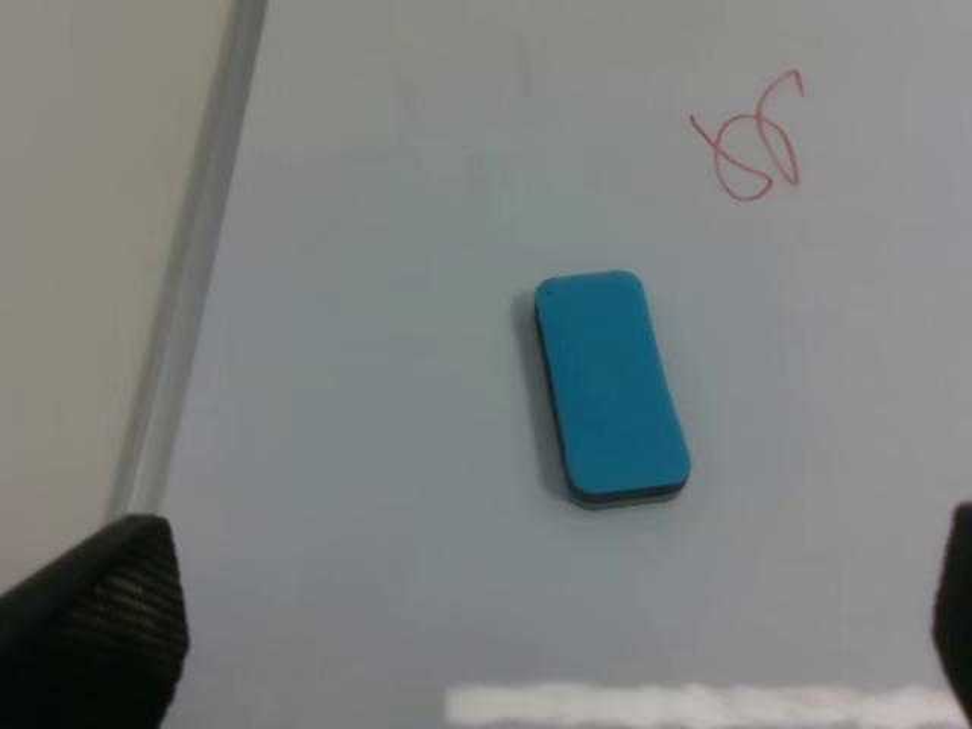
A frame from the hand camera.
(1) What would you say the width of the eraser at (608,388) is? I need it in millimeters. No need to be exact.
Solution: 49 millimeters.
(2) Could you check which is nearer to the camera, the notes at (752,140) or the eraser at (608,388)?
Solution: The eraser.
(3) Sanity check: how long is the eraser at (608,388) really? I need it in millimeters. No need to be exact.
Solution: 105 millimeters.
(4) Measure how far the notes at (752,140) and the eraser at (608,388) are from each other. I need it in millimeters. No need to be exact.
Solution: 166 millimeters.
